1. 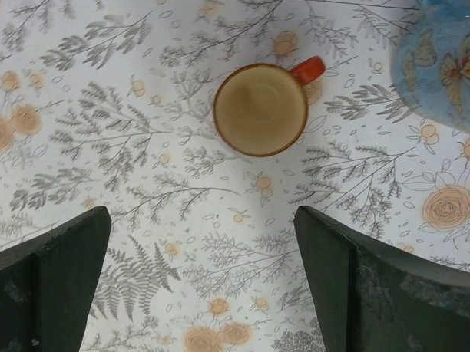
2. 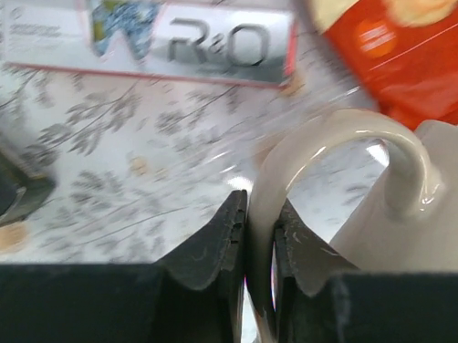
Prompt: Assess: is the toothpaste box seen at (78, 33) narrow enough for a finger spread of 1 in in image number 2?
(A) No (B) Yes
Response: A

